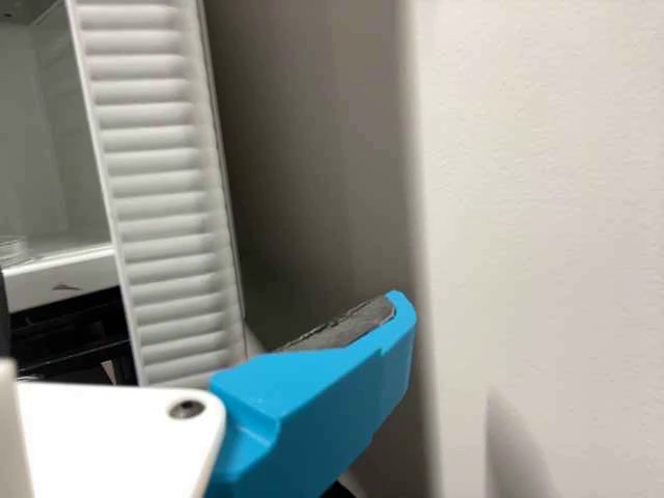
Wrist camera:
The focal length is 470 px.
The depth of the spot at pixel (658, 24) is 9.1 cm.
